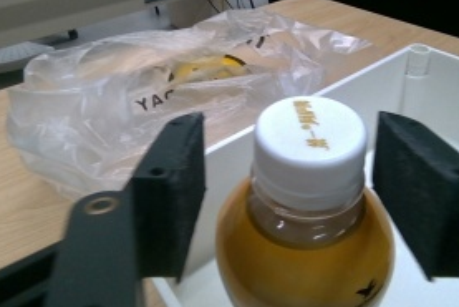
<question>When the bottle is moved to the white cap seen at column 309, row 131, is the motion up or down in the image?</question>
<answer>up</answer>
<question>Right or left? Which way must the white cap seen at column 309, row 131 be moved for it to appear horizontally centred in the photo?</question>
<answer>left</answer>
<question>Suppose the fingers open to 1 centimetre. Is the white cap seen at column 309, row 131 too wide to slip between them? Return a boolean.</question>
<answer>true</answer>
<question>which way should the bottle move sideways to be horizontally centered in the image? one word please.</question>
<answer>left</answer>
